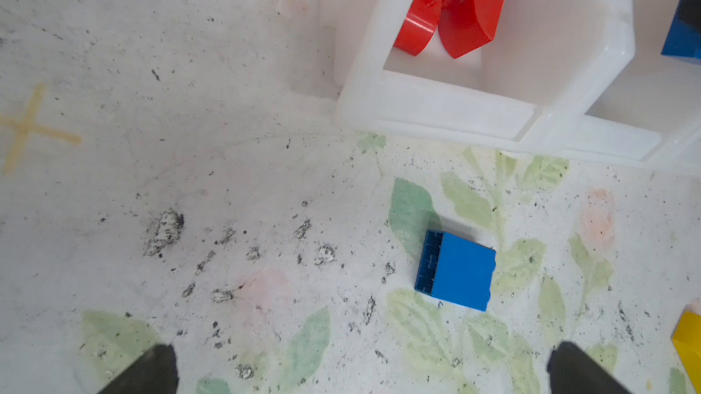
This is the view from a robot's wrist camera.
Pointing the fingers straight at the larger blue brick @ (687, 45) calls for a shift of 17 cm to the right and 4 cm up.
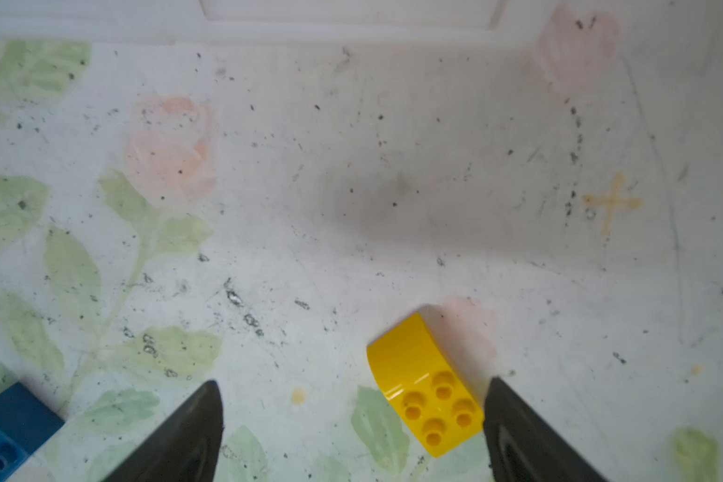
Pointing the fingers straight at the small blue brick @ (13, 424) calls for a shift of 17 cm to the left and 7 cm down.
